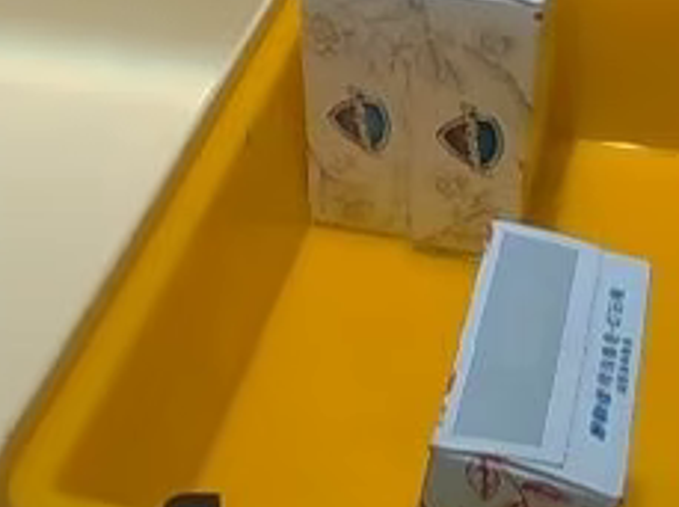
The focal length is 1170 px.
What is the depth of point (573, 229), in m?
0.391
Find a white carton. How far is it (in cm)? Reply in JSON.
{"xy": [526, 472], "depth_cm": 20.4}
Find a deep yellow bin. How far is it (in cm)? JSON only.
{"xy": [262, 363], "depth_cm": 35.6}
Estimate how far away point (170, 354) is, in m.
0.296
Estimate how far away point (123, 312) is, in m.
0.279
